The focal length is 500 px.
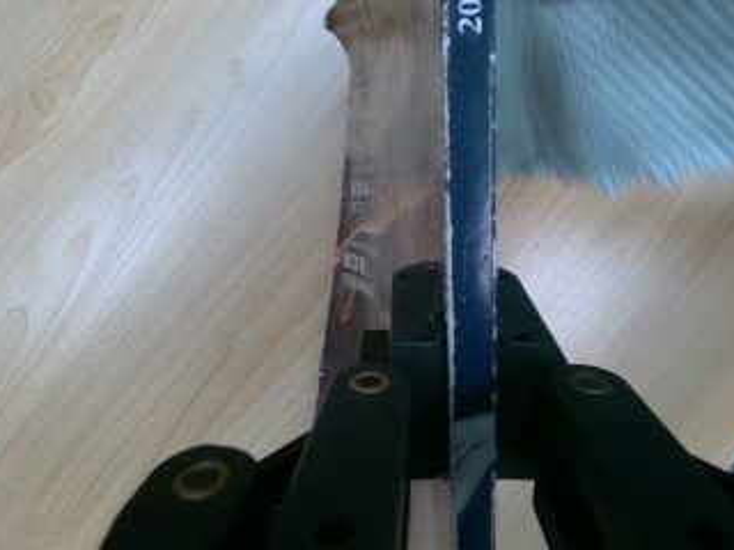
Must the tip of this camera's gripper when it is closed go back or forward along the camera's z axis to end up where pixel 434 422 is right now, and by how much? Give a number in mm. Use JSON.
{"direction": "back", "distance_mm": 33}

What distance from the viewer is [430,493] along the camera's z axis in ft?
0.27

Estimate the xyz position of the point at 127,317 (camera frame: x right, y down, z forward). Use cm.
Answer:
(-12.3, 2.2, 26.4)

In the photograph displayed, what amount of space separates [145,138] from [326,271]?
0.12 m

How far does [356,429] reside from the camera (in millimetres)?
64

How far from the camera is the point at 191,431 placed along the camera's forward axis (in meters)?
0.27

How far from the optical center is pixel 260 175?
0.26m

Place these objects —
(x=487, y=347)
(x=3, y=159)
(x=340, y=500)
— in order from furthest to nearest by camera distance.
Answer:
1. (x=3, y=159)
2. (x=487, y=347)
3. (x=340, y=500)

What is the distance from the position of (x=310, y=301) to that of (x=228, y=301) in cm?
4.3

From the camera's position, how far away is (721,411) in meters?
0.28

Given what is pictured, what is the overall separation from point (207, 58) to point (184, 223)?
86mm

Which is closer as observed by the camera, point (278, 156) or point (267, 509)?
point (267, 509)

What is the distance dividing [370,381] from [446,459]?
0.058ft

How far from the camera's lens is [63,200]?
261 mm

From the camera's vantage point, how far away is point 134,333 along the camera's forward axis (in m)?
0.26

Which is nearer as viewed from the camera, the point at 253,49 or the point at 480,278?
the point at 480,278

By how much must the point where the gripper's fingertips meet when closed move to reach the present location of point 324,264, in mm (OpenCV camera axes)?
(-40, -12, 156)

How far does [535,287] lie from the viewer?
271 mm

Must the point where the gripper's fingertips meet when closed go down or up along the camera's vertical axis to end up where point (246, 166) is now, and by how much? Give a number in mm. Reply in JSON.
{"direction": "up", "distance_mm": 64}

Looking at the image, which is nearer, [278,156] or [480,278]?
[480,278]

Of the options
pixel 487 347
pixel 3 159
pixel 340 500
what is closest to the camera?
pixel 340 500

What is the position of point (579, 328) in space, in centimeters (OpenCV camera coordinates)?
(12.0, 3.0, 27.3)

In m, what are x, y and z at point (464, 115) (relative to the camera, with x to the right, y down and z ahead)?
(0.014, -0.022, 0.068)

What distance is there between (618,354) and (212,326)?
22.5 centimetres

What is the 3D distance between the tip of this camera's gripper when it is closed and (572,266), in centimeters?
18.8

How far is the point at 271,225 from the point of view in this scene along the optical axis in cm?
26.5

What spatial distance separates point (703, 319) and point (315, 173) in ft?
0.78
